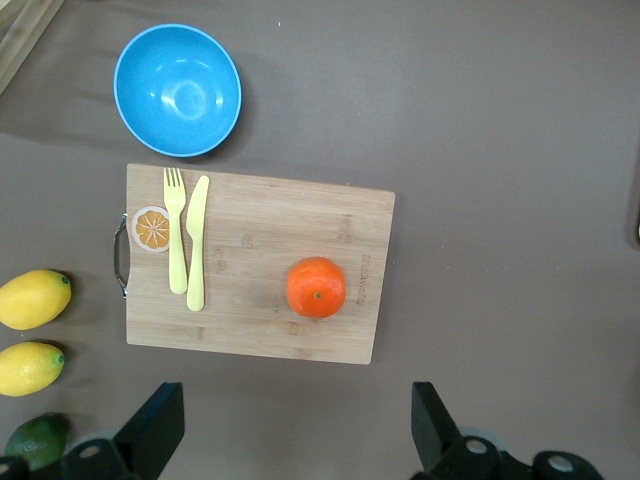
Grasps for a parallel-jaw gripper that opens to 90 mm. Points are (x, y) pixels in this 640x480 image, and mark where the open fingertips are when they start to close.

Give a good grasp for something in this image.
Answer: [[278, 289], [352, 284]]

